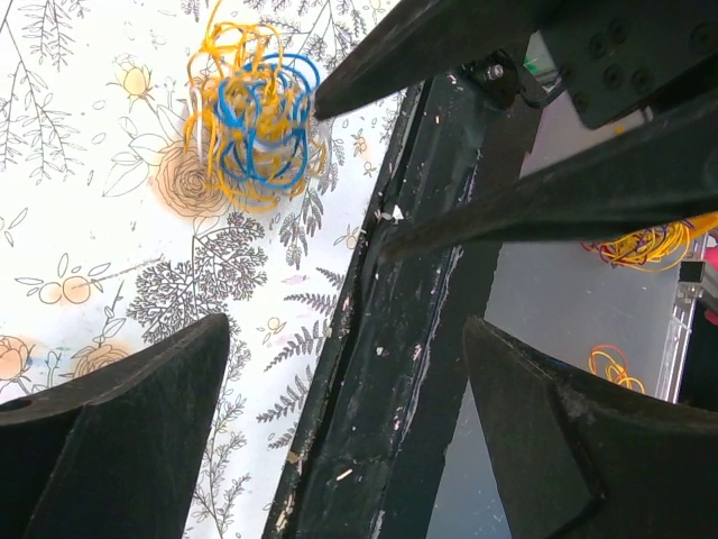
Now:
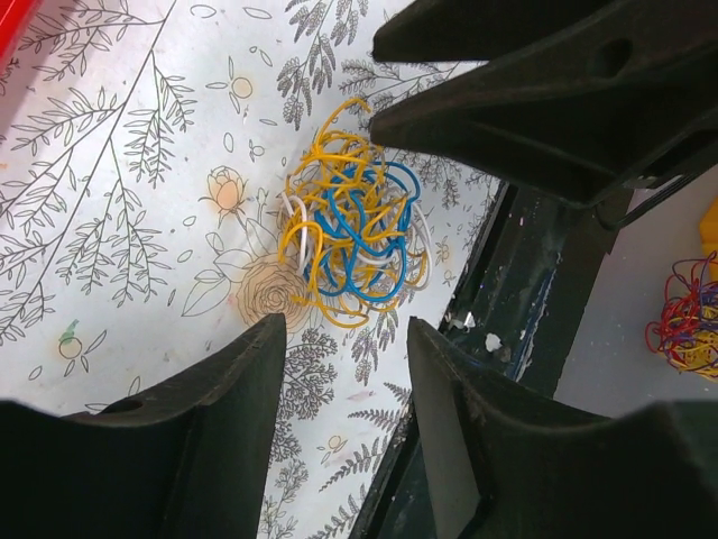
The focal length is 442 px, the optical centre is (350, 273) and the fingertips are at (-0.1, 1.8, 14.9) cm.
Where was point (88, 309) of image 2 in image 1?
[5, 186]
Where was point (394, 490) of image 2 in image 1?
[342, 375]
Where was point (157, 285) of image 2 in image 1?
[74, 165]
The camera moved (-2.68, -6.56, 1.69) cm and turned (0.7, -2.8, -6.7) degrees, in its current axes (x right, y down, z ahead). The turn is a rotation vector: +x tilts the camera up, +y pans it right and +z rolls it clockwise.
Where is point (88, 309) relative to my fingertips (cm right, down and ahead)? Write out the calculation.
Match in image 1: (5, 186)
Lens distortion: small
Without the rotation = (5, 186) rotated by (-0.7, 2.8, 6.7) degrees = (51, 158)
Disparity in y = 158 - 309 = -151 px
Pixels from centre = 158 - 273 = -115 px
Depth = (focal length · move down - pixels from centre · move ahead) / disparity = (442 · (-6.56) - (-115) · 1.69) / (-151) = (-2899.52 - (-194.35)) / (-151) = -2705.17 / (-151) = 17.9 cm
Right of the camera ≈ -10.8 cm
Down from the camera ≈ 1.5 cm
From the fingertips = (right, down, depth) - fingertips = (-10.8, 1.5, 17.9) - (-0.1, 1.8, 14.9) = (-10.7, -0.3, 3.0) cm
Between the fingers? no
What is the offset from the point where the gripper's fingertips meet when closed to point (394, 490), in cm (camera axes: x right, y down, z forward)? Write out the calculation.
Match in image 1: (342, 375)
Lens distortion: small
Without the rotation = (342, 375) rotated by (-0.7, 2.8, 6.7) degrees = (351, 380)
Disparity in y = 380 - 490 = -110 px
Pixels from centre = 380 - 273 = 107 px
Depth = (focal length · move down - pixels from centre · move ahead) / disparity = (442 · (-6.56) - 107 · 1.69) / (-110) = (-2899.52 - 180.83) / (-110) = -3080.35 / (-110) = 28.0 cm
Right of the camera = (x - centre x) · depth / focal length = (394 - 350) · 28.0 / 442 = 2.8 cm
Down from the camera = (y - centre y) · depth / focal length = (490 - 273) · 28.0 / 442 = 13.7 cm
From the fingertips = (right, down, depth) - fingertips = (2.8, 13.7, 28.0) - (-0.1, 1.8, 14.9) = (2.9, 11.9, 13.1) cm
Between the fingers? no
